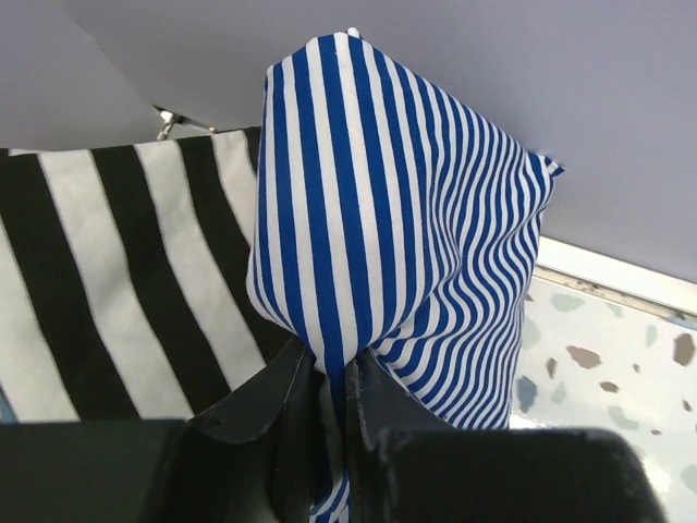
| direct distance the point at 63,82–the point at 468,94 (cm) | 24.6 |
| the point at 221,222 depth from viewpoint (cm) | 20.8 |
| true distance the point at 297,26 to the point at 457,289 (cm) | 13.5 |
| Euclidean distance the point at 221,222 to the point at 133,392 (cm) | 8.7 |
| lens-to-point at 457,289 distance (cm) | 18.0 |
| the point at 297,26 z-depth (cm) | 18.8 |
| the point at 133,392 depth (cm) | 18.8 |
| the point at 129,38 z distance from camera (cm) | 24.8 |
